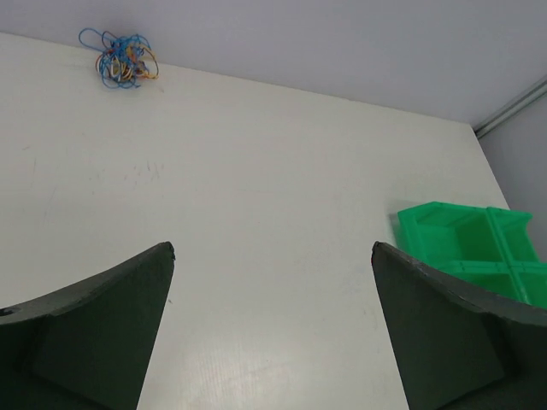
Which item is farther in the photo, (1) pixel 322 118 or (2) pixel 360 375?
(1) pixel 322 118

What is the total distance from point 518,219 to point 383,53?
1.478ft

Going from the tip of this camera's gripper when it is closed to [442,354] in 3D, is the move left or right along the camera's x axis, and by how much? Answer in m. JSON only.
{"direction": "right", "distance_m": 0.045}

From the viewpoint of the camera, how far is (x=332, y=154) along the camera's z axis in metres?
0.666

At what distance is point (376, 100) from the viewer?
0.787 m

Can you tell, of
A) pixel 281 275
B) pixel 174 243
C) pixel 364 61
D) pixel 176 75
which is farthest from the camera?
pixel 364 61

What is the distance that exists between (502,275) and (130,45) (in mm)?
754

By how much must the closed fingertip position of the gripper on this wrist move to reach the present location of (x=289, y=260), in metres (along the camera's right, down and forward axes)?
(0.023, 0.061, 0.380)

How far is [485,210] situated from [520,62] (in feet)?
1.216

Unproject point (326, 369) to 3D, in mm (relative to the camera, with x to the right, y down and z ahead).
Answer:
(73, 227, 477)

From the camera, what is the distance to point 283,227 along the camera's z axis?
55.1 centimetres

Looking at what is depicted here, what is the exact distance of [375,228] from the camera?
2.051 feet

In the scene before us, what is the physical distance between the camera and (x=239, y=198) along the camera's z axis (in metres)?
0.544

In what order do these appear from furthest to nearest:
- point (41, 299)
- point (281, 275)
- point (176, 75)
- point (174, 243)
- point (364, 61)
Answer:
point (364, 61) > point (176, 75) > point (281, 275) > point (174, 243) > point (41, 299)

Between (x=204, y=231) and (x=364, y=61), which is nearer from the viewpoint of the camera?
(x=204, y=231)

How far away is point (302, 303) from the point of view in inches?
19.92

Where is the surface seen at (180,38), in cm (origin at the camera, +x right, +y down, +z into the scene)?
(-16.4, -29.5, 57.3)

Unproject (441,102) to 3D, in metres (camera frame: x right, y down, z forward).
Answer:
(0.413, -0.267, 0.828)

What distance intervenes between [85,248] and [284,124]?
0.406 metres

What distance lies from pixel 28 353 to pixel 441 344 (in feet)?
0.309

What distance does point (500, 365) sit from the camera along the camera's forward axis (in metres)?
0.065

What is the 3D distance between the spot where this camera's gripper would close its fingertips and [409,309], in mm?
63

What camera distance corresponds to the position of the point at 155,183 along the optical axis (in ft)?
1.646

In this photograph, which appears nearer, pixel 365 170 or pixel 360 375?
pixel 360 375

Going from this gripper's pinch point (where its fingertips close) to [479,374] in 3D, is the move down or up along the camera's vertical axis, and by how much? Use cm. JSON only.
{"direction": "down", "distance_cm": 1.8}

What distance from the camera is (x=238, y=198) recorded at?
543 mm

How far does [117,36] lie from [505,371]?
2.169 ft
